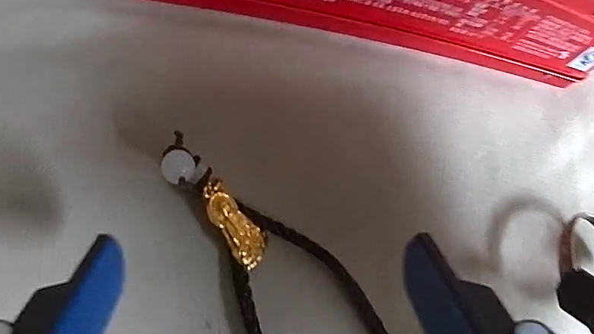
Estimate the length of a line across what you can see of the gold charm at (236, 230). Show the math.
Real span ≈ 2.9 cm
Opposite edges: (202, 190), (261, 259)
Apparent span = √((261 - 202)² + (259 - 190)²) = 91 px
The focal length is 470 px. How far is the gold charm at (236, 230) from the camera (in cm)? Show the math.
Distance from the camera = focal length × real span / apparent span = 470 × 2.9 / 91 = 15.0 cm
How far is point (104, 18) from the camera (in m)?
0.166
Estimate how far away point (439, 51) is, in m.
0.193
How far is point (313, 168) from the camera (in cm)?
16.4
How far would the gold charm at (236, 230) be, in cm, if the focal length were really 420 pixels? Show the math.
Distance from the camera = focal length × real span / apparent span = 420 × 2.9 / 91 = 13.4 cm
